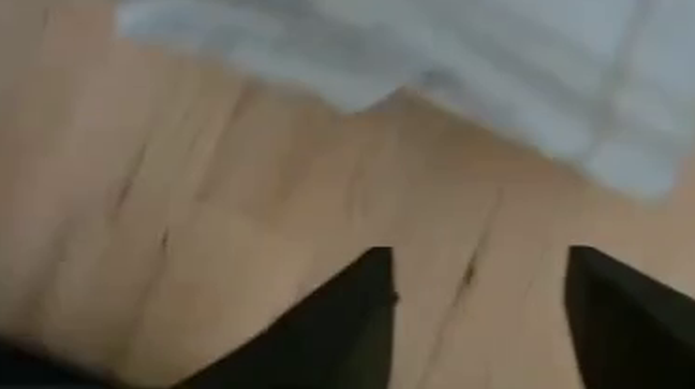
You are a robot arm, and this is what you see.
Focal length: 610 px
Taking depth into account, the spot at 27,32 and the spot at 304,189 are 10 cm apart.
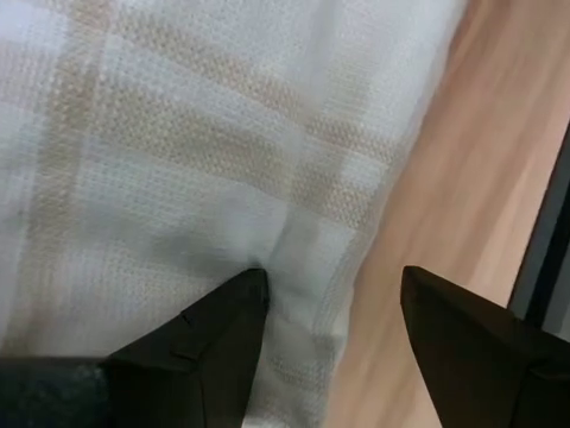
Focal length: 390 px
Taking depth into account, the spot at 513,219 and the spot at 411,250 are 3 cm apart.
